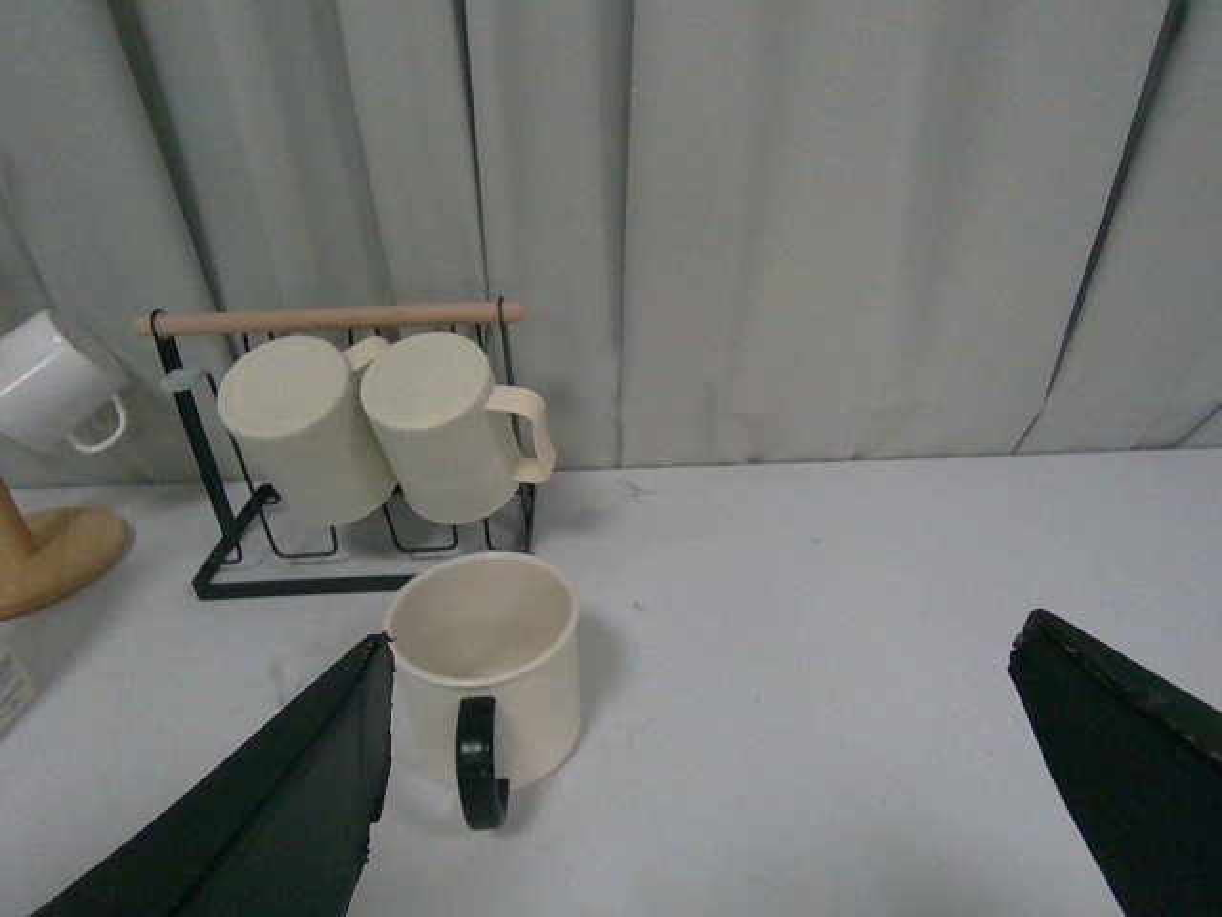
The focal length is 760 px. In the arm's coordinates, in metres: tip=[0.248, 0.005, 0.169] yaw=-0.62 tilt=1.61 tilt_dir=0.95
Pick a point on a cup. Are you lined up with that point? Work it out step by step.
Cup: at (482, 629)
Going straight down, the gripper lands: below the picture
Error right in the picture ≈ -0.091 m
Error up in the picture ≈ 0.263 m
Picture right, in the arm's axes = (cos(yaw), sin(yaw)) = (cos(-0.62), sin(-0.62)) = (0.814, -0.581)
Picture up, in the arm's axes = (-sin(yaw), cos(yaw)) = (0.581, 0.814)
Move = error right · picture right + error up · picture up = -0.091 · (0.814, -0.581) + 0.263 · (0.581, 0.814) = (0.079, 0.267) m
New position = tip + move = (0.248, 0.005) + (0.079, 0.267) = (0.327, 0.272) m
Distance to move = √(0.079² + 0.267²) = 0.278 m
Lined up (within 0.02 m)? 0.278 ≥ 0.02, so no
